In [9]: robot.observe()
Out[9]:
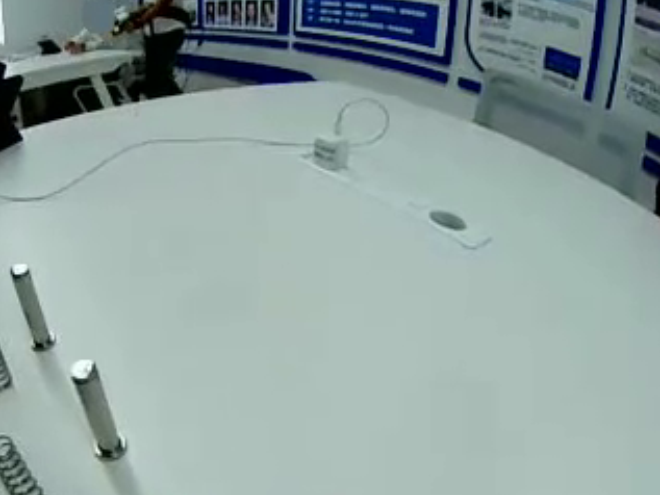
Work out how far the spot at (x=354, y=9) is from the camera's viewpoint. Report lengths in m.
2.37 meters
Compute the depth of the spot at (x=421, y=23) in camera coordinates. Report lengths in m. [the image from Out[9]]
2.13 meters
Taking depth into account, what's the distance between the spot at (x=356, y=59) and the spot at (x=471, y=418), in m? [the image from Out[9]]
2.61 meters
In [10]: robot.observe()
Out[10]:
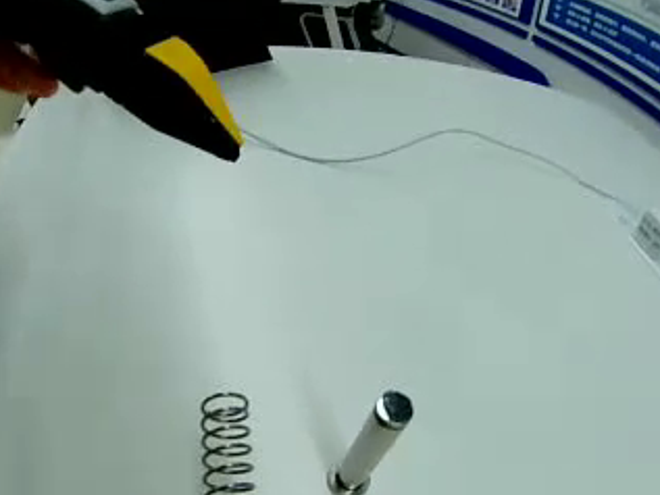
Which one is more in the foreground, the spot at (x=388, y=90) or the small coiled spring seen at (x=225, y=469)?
the small coiled spring seen at (x=225, y=469)
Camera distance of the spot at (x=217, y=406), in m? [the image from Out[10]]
0.17 meters
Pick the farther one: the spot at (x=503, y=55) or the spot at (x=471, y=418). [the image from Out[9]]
the spot at (x=503, y=55)
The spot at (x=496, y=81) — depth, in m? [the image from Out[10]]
0.74 meters
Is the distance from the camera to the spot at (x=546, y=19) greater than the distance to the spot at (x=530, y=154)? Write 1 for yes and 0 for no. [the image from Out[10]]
1
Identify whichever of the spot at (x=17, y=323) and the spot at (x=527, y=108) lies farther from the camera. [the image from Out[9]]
the spot at (x=527, y=108)
